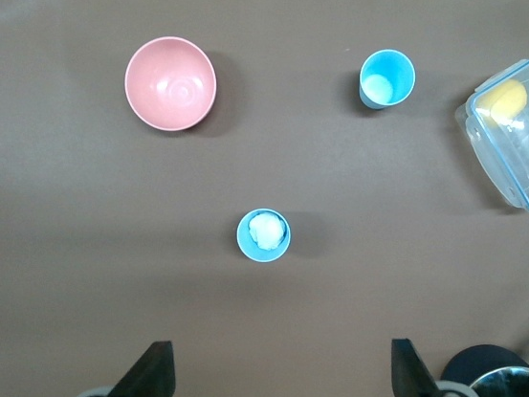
Tell me how wide the pink bowl @ (170, 81) is.
~12.9 cm
Give the 3D distance separating the pink bowl @ (170, 81) and the brighter blue cup @ (387, 72).
~33.5 cm
